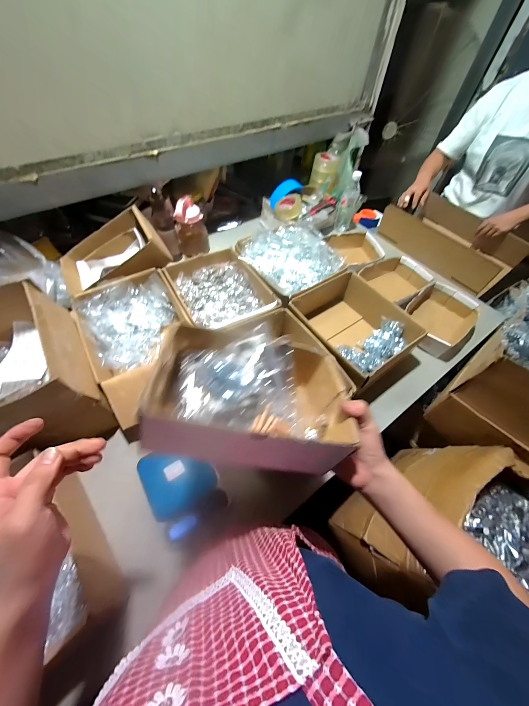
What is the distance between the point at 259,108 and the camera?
0.840m

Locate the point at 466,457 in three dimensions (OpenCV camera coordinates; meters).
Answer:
(0.458, 0.238, 0.564)

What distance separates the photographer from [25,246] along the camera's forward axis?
0.696 metres

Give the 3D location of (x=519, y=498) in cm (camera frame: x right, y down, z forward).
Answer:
(54.2, 31.0, 52.9)

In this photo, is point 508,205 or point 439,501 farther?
point 508,205

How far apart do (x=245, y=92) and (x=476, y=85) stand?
167.3 centimetres

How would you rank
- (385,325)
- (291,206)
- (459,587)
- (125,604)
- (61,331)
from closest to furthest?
(459,587)
(125,604)
(61,331)
(385,325)
(291,206)

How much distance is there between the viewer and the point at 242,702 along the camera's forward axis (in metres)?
0.172

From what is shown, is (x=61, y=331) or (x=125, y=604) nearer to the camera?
(x=125, y=604)

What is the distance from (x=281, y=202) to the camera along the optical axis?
1.033 meters

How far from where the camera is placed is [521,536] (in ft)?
1.532

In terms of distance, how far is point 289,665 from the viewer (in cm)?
18.2

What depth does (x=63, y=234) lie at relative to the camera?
2.805 feet

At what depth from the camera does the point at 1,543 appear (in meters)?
0.205

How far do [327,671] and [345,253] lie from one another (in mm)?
1167

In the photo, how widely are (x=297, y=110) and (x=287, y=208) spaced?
0.321 meters

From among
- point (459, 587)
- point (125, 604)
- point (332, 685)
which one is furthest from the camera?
point (125, 604)

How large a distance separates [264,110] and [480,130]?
86.8cm

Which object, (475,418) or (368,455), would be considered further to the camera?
(475,418)

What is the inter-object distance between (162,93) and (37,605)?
40.63 inches

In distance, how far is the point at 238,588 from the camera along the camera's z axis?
0.273m

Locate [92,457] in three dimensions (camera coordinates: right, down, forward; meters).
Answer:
(-0.190, 0.116, 0.275)

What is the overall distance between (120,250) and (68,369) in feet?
1.749
